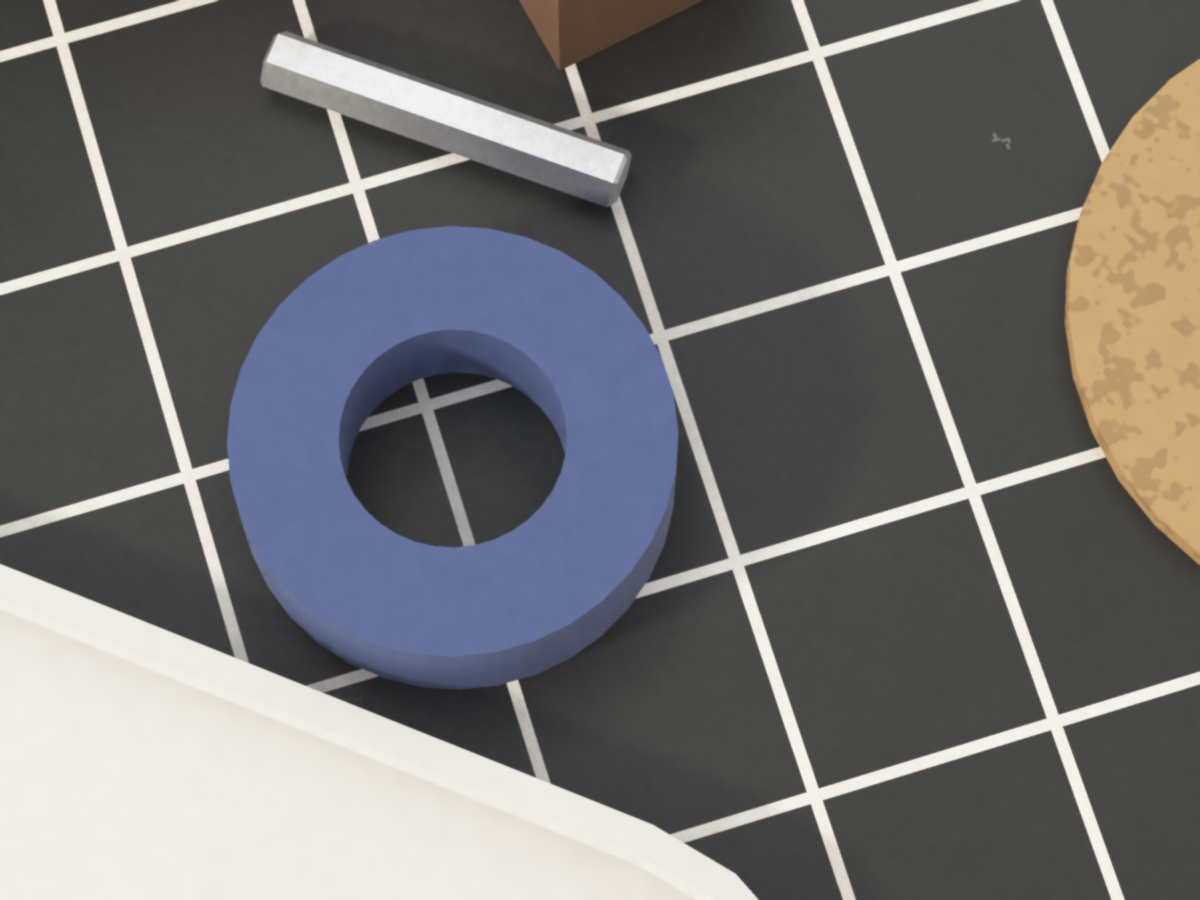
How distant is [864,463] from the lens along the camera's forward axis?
54.6cm

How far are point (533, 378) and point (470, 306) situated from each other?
0.01m

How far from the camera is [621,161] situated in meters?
0.55

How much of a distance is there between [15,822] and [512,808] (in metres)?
0.07

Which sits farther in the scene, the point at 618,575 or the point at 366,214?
the point at 366,214

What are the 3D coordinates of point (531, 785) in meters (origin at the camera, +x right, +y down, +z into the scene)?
(-0.009, 0.046, 0.522)

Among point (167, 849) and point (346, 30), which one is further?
point (346, 30)

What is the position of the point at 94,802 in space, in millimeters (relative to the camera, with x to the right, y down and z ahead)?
(-71, 49, 528)

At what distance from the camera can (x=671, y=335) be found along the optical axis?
552 mm

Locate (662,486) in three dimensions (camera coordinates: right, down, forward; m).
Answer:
(0.009, 0.005, 0.525)

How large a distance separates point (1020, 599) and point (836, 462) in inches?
1.31

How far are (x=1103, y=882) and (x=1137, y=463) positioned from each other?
6.1 centimetres

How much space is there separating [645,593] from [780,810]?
0.04m

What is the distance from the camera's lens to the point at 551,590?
0.52 meters

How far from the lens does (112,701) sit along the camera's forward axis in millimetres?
532

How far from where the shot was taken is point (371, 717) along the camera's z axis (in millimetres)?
524

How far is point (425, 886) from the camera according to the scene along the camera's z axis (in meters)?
0.53

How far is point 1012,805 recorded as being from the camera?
531mm

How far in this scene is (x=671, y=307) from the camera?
0.55m

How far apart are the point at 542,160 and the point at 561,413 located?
0.04 meters
